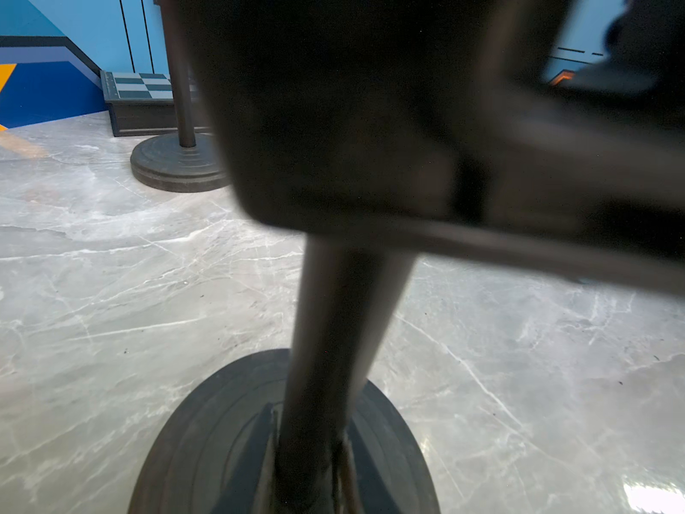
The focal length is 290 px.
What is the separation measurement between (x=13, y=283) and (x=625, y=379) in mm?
382

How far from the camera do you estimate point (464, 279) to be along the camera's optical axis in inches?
9.78

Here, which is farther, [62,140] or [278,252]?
[62,140]

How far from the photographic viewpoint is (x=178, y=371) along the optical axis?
0.139 m

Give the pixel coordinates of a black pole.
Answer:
(341, 320)

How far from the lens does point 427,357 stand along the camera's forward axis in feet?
0.599

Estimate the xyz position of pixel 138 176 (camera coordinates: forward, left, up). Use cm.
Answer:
(25.4, 19.7, 7.3)

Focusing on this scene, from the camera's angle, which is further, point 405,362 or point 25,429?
point 405,362

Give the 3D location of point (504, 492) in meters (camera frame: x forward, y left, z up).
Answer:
(0.138, -0.070, -0.097)

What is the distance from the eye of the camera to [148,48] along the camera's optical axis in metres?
0.439

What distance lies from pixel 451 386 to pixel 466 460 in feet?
0.114

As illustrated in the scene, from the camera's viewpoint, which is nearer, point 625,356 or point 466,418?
point 466,418

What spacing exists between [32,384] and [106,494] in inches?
2.54

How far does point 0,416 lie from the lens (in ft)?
0.347

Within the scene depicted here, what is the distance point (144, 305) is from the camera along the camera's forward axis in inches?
6.35

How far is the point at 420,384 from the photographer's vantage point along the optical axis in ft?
0.550

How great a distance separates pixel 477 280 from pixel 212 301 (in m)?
0.207

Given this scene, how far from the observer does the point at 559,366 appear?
202 millimetres
